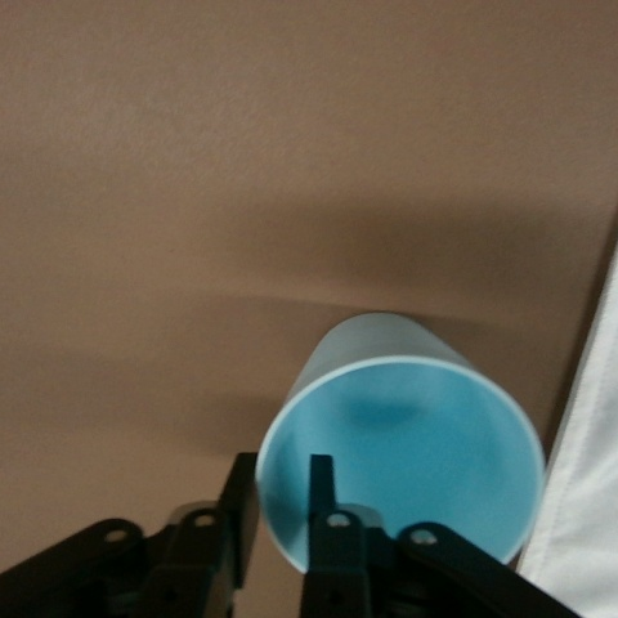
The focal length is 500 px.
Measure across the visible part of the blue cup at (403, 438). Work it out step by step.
True span ≈ 7.3 cm
Opposite edges: (261, 445), (534, 433)
Span in the image = √((534 - 261)² + (445 - 433)²) = 273 px
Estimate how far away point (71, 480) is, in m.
0.229
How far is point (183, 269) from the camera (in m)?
0.203
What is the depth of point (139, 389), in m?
0.217
